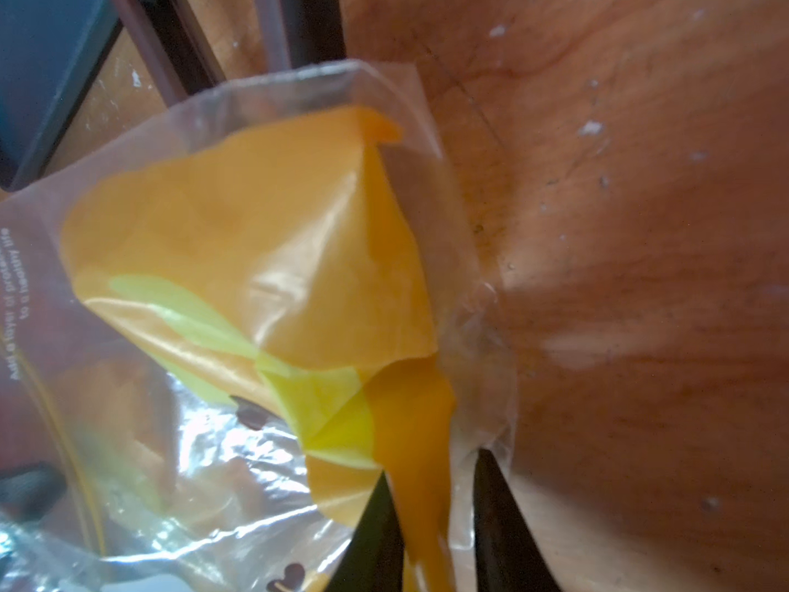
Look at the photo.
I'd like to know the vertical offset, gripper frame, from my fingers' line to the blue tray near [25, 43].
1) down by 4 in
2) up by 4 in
2)
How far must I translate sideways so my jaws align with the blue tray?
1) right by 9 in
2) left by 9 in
2)
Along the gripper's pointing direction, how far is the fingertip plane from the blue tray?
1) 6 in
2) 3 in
1)
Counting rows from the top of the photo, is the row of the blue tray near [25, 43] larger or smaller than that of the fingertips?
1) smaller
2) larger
1)
